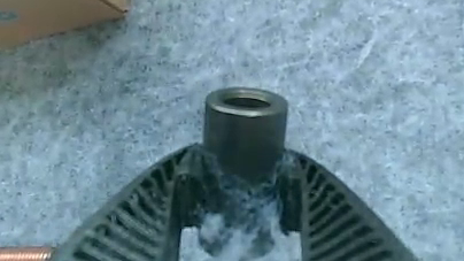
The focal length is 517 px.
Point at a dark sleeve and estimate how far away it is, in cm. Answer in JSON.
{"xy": [247, 130], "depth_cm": 10.7}
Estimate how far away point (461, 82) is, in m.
0.161
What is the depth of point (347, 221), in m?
0.099
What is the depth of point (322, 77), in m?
0.176
